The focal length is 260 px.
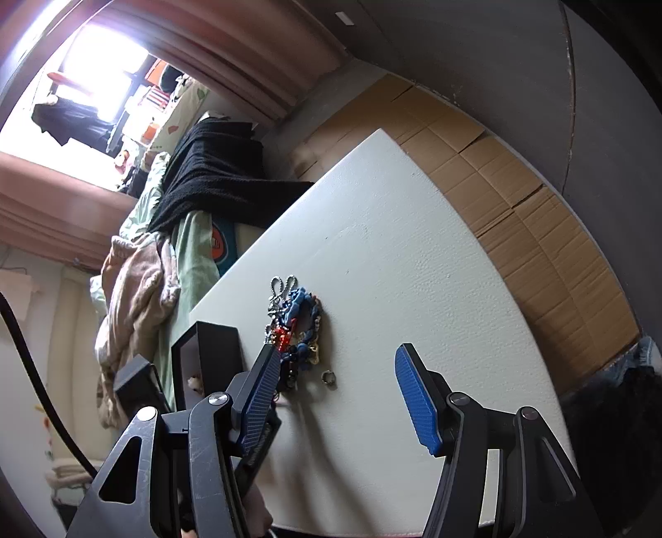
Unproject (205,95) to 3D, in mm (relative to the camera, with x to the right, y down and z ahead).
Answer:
(-746, -1092, 1028)

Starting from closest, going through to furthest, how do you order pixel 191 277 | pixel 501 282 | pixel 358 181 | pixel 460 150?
pixel 501 282
pixel 358 181
pixel 191 277
pixel 460 150

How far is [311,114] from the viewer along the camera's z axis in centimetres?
114.1

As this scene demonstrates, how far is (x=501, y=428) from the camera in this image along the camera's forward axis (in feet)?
0.204

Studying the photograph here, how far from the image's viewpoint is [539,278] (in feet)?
1.415

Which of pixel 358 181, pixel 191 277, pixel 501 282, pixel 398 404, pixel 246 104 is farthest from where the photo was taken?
pixel 246 104

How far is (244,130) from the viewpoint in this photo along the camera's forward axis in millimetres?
958

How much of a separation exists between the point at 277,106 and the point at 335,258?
1.395 meters

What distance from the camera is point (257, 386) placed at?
87 mm

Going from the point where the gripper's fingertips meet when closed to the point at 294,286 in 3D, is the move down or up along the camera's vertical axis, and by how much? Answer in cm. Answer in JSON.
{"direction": "up", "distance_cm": 3.5}

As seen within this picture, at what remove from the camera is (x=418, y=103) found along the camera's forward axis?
74.0 cm

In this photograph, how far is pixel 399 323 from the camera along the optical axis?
0.583ft

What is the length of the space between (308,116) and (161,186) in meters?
0.837

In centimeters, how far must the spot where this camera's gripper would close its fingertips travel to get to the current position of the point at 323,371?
9.0

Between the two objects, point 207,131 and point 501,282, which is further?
point 207,131

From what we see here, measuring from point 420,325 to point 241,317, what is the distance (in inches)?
8.82

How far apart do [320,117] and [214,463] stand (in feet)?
4.460

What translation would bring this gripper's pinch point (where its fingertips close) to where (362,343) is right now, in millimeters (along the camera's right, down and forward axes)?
(21, 9, 64)

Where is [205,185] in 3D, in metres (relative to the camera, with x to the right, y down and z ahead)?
(-0.382, -0.293, 0.645)

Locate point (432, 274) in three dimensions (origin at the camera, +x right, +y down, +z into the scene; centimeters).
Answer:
(6.8, -0.7, 16.9)

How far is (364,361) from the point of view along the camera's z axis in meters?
0.188

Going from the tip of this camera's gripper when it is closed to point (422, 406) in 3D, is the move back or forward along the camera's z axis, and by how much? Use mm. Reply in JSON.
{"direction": "back", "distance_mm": 51}

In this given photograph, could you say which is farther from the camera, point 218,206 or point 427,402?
point 218,206

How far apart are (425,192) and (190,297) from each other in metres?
0.475

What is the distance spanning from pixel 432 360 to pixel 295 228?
196mm

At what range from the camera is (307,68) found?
103.9 centimetres

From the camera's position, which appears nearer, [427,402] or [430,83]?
[427,402]
